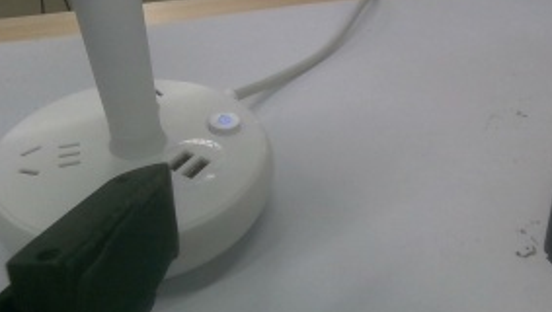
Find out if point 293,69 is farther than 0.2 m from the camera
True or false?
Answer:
true
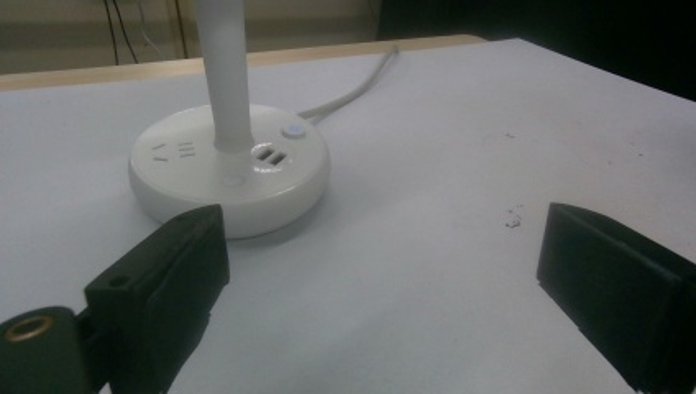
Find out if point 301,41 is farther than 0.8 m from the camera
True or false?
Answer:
true
